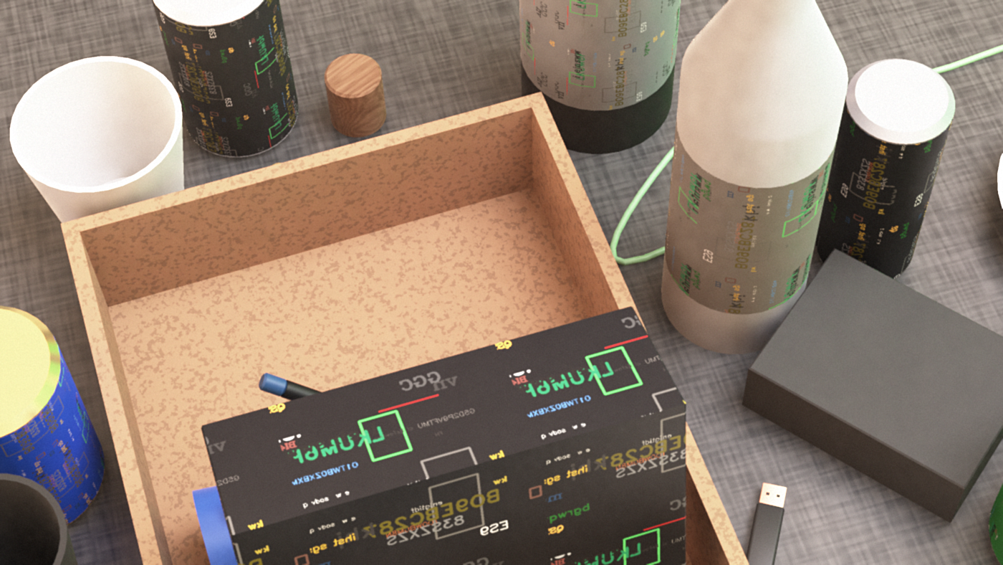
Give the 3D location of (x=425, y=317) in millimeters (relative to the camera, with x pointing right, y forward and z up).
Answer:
(-41, 996, -19)

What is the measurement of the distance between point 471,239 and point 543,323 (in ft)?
0.223

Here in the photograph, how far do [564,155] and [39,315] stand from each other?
0.299 meters

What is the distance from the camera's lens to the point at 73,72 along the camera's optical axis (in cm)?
98.7

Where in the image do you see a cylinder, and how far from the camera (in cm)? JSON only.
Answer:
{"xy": [355, 95], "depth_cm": 103.5}

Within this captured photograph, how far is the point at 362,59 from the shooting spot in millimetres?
1048

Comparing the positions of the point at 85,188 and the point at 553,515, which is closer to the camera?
the point at 553,515

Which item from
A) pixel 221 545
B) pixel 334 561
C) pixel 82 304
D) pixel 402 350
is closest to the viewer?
pixel 334 561

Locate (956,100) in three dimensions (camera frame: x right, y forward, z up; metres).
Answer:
(0.263, 1.072, 0.106)

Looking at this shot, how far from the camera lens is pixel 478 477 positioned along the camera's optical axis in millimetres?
739

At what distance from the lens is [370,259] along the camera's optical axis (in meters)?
1.017

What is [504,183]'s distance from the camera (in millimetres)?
1030

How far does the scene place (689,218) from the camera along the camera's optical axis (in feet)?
2.963

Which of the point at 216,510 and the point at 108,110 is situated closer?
the point at 216,510

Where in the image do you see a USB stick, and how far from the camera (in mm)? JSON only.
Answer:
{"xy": [766, 525], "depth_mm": 918}

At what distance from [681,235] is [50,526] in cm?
33.4

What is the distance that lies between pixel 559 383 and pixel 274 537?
13.2 cm

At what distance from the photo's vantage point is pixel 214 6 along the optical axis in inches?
37.88

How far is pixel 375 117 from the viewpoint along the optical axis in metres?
1.057
